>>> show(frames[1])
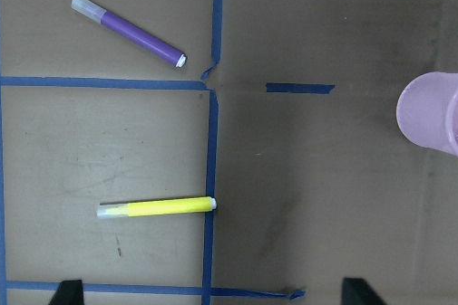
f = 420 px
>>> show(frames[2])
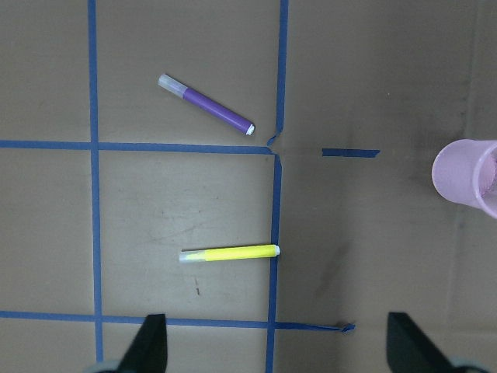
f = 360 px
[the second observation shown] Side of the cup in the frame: right.
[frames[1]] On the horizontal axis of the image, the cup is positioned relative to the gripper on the right.
